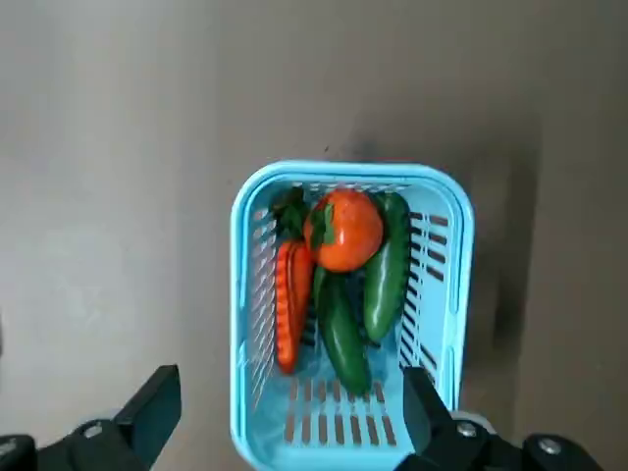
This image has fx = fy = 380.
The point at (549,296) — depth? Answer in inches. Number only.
18.6

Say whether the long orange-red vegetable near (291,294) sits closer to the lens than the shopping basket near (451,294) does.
Nope.

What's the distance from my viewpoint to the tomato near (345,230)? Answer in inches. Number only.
14.8

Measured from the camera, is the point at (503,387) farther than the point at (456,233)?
Yep.

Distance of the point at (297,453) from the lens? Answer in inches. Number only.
13.7

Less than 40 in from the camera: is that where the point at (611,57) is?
Yep.

